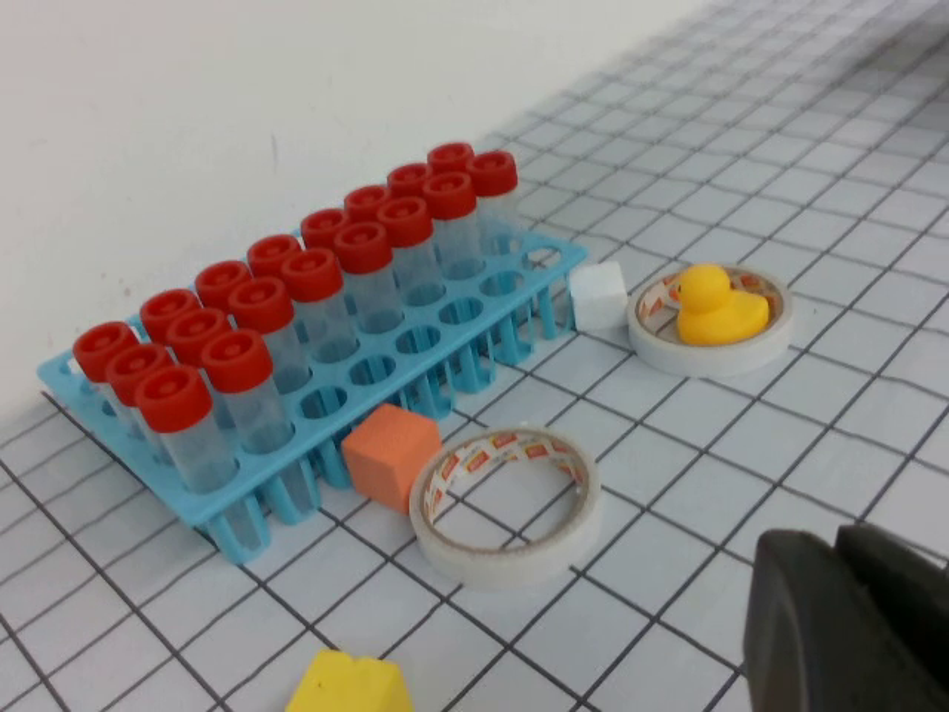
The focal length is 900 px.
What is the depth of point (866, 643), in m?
0.084
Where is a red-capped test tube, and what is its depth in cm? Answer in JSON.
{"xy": [312, 273], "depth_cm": 44.7}
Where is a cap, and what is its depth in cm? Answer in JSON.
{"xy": [107, 340], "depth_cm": 43.2}
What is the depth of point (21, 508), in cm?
50.9
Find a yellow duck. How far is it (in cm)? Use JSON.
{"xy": [719, 315], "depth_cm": 50.2}
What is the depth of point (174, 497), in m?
0.416
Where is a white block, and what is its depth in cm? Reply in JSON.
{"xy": [598, 288], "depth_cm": 54.3}
